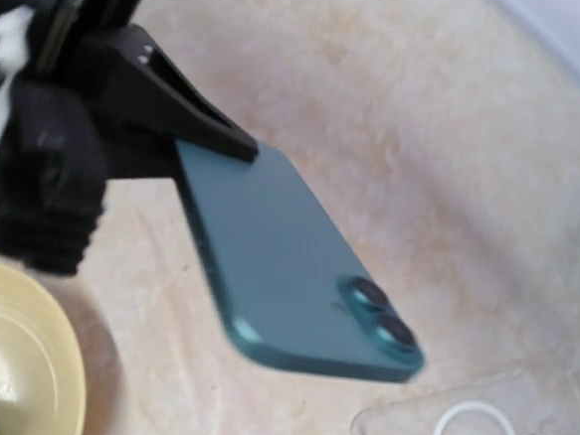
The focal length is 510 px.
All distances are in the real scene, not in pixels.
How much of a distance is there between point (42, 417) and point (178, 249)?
148 mm

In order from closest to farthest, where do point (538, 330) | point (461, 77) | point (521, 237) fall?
point (538, 330)
point (521, 237)
point (461, 77)

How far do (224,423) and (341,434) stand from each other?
0.073 meters

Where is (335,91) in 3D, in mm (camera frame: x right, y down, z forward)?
(40, -109, 431)

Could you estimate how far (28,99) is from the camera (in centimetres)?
12.1

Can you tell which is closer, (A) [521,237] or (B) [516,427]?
(B) [516,427]

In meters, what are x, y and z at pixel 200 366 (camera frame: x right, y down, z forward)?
(-0.058, 0.097, 0.319)

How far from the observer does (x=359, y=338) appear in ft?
0.479

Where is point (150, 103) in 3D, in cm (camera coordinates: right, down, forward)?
(-5.2, -4.2, 18.2)

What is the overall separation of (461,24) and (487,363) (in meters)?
0.332

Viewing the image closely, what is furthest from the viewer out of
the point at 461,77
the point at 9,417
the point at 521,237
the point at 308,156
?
the point at 461,77

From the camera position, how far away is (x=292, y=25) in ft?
1.554

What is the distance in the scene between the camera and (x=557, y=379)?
31.0 centimetres

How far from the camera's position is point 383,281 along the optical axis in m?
0.347

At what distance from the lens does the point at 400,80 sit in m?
0.436

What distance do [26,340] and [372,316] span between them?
26.8cm

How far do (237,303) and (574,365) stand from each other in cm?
29.0

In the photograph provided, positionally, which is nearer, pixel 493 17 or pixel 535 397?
pixel 535 397

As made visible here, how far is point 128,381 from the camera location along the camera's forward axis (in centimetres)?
31.4

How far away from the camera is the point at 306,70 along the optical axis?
44.4 cm

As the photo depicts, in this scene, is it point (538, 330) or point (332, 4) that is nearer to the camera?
point (538, 330)

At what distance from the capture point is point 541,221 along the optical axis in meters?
0.367

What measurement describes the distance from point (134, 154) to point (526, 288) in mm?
284
